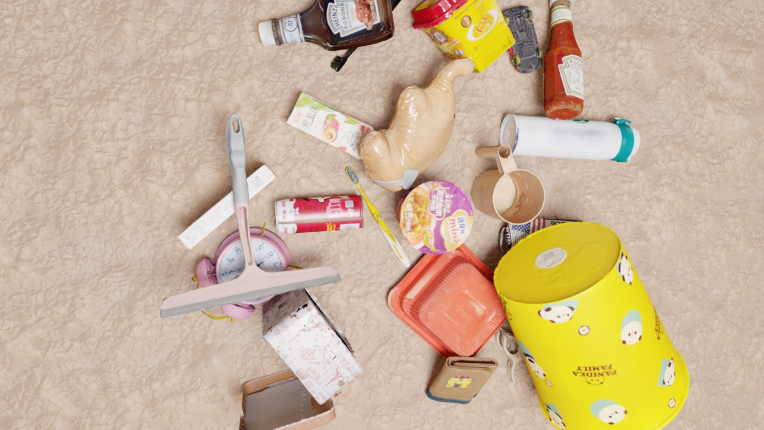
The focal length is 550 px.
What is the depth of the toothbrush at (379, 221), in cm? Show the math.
Edge pixels: (346, 167), (409, 267)
Real size across the view ≈ 18.9 cm
Apparent size = √((409 - 346)² + (267 - 167)²) = 118 px
Distance from the camera = focal length × real size / apparent size = 550 × 18.9 / 118 = 88.1 cm
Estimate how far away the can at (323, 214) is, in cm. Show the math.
Edge pixels: (275, 216), (362, 211)
Real size across the view ≈ 13.5 cm
Apparent size = √((362 - 275)² + (216 - 211)²) = 87 px
Distance from the camera = focal length × real size / apparent size = 550 × 13.5 / 87 = 85.3 cm
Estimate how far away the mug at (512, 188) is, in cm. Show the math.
Edge pixels: (506, 145), (506, 222)
Real size across the view ≈ 12.2 cm
Apparent size = 222 - 145 = 77 px
Distance from the camera = focal length × real size / apparent size = 550 × 12.2 / 77 = 87.1 cm
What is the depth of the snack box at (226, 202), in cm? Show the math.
Edge pixels: (183, 243), (270, 169)
Real size across the view ≈ 16.7 cm
Apparent size = √((270 - 183)² + (243 - 169)²) = 114 px
Distance from the camera = focal length × real size / apparent size = 550 × 16.7 / 114 = 80.6 cm
